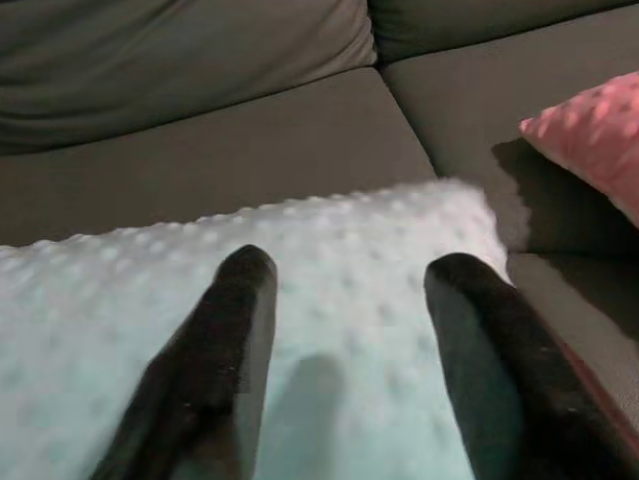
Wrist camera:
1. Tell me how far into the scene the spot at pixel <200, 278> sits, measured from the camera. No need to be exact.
~17cm
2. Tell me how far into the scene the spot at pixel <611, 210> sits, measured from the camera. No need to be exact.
~30cm
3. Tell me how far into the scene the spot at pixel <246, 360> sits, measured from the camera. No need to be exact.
~6cm
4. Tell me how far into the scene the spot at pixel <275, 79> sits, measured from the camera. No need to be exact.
~46cm
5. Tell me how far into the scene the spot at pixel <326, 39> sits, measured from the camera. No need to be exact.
~46cm
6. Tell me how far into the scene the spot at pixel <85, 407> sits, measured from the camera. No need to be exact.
~14cm
